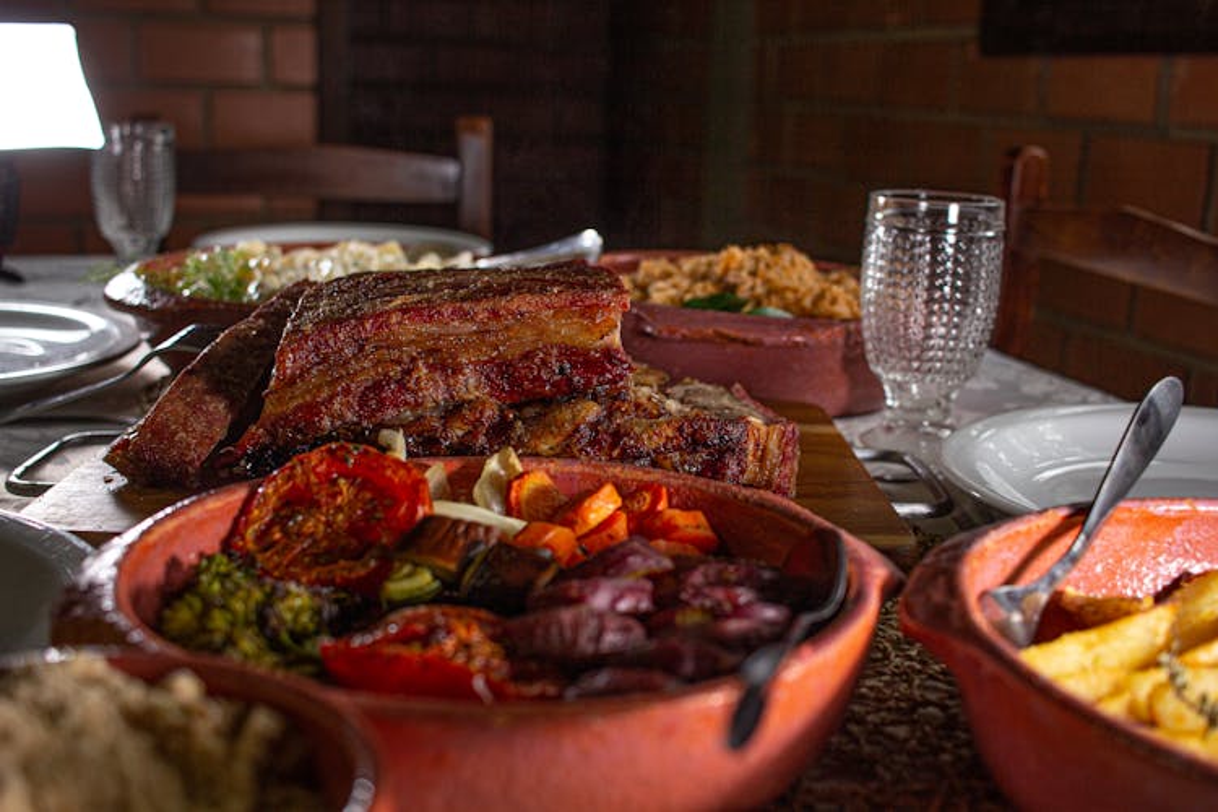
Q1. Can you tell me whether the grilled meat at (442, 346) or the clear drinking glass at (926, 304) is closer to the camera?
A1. The grilled meat

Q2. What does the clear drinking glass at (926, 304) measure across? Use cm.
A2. 7.9 cm

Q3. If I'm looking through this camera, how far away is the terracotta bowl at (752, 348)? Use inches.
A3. 48.1 in

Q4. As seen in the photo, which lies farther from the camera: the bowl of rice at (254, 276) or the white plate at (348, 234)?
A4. The white plate

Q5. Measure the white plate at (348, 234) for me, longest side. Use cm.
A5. 26.6 cm

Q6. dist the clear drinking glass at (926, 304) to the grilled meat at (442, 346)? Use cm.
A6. 32.6 cm

